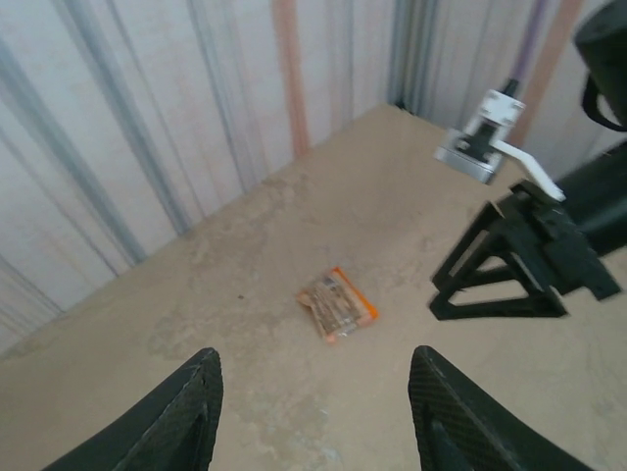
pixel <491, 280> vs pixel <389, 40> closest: pixel <491, 280>
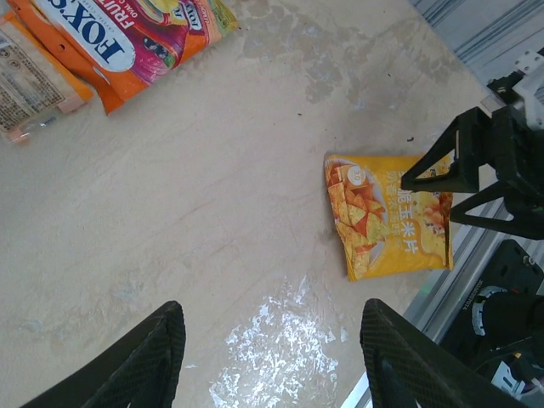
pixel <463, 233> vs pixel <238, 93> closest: pixel <238, 93>
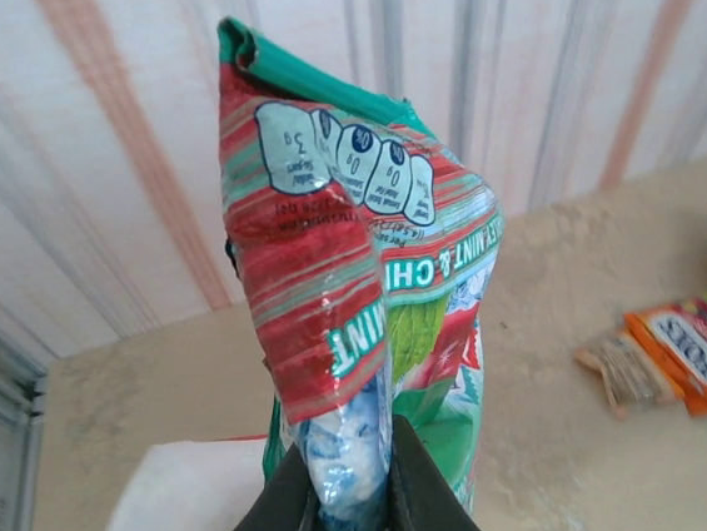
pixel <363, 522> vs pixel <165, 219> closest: pixel <363, 522>
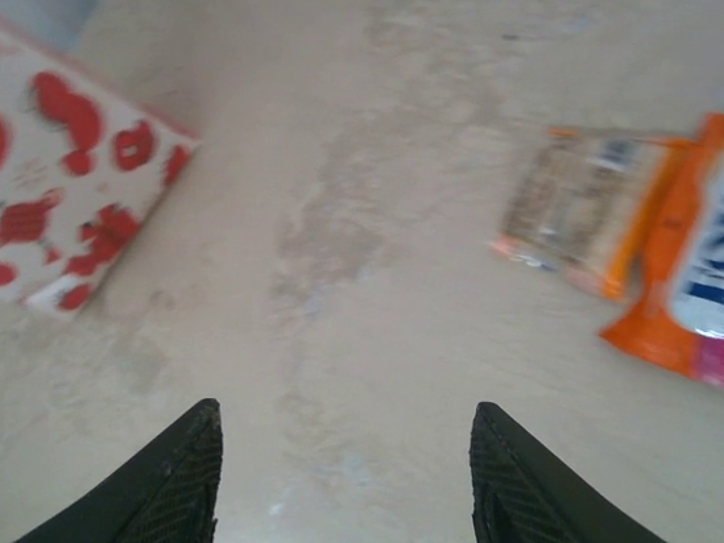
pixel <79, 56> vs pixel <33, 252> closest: pixel <33, 252>
